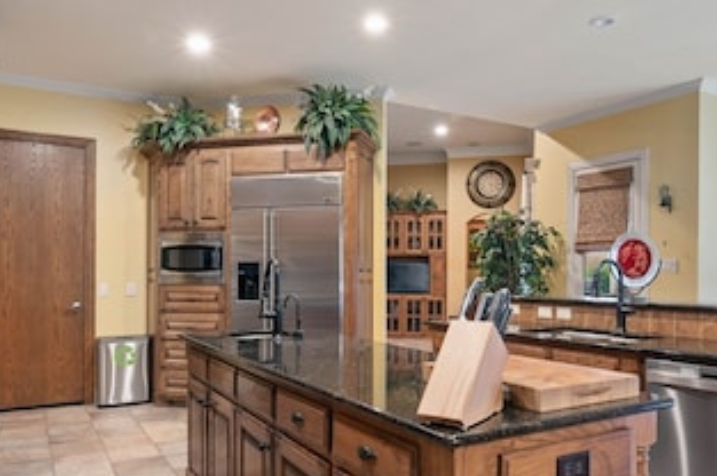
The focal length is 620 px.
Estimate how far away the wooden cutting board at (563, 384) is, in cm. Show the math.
Endpoints: (503, 375), (638, 397)
Real span ≈ 34.9 cm
Span in pixels = √((638 - 503)² + (397 - 375)²) = 137 px
Distance = focal length · real span / span in pixels = 620 · 34.9 / 137 = 157.9 cm
